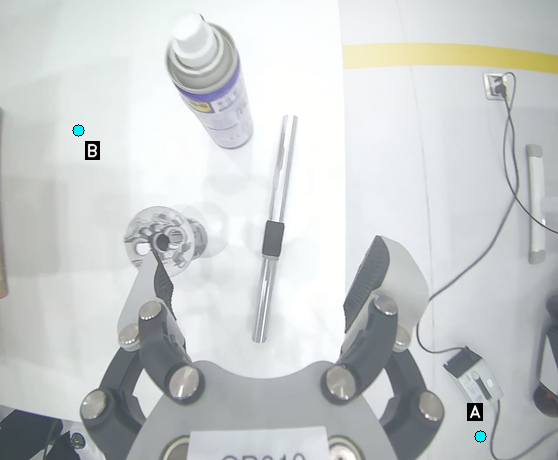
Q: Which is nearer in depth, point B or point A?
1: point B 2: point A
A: 1
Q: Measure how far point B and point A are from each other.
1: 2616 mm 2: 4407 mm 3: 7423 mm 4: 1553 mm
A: 4
